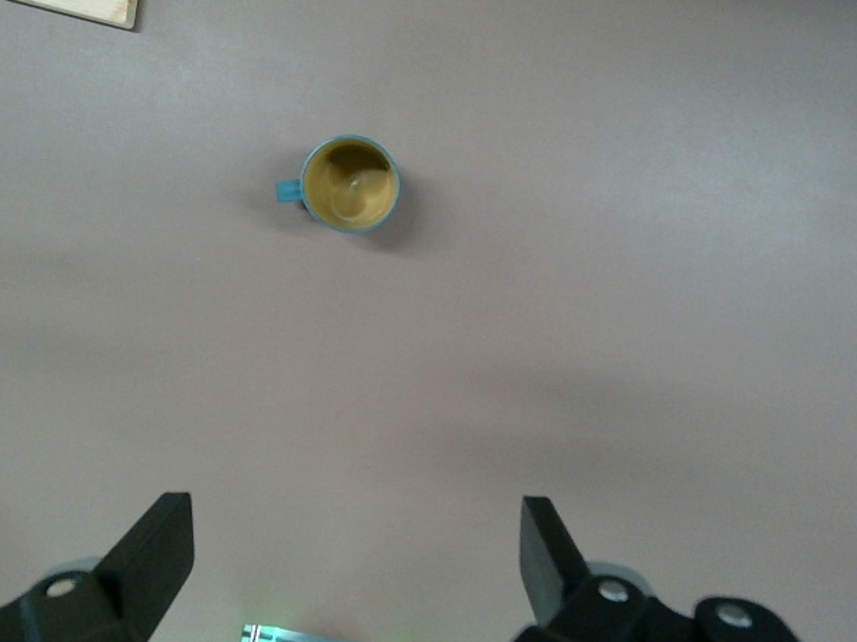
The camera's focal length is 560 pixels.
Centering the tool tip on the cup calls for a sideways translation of 0.036 m to the left.
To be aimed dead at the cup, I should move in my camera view up.
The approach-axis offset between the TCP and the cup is 0.416 m.
